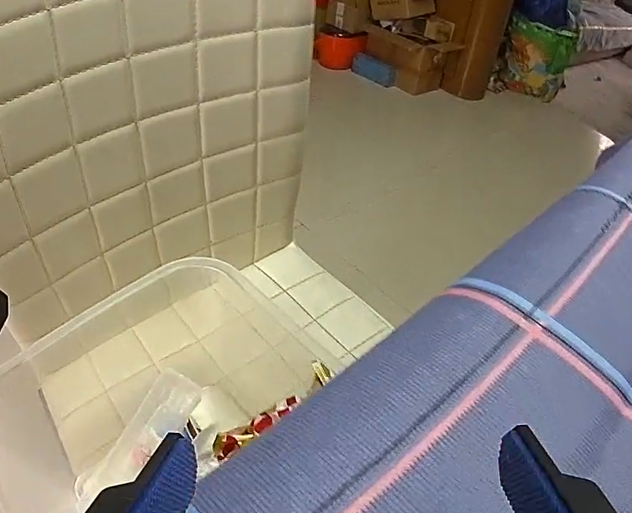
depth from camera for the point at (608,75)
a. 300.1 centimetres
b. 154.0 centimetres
a.
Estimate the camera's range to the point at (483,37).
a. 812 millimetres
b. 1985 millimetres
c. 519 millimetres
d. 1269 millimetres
b.
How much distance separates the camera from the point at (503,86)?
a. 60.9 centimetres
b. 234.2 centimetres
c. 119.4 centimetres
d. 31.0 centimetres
b.
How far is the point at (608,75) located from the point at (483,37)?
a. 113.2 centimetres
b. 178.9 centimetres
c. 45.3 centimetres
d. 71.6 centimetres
b.
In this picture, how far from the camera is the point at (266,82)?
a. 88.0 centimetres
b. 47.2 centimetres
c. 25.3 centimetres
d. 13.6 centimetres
b.
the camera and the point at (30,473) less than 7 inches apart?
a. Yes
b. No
b.
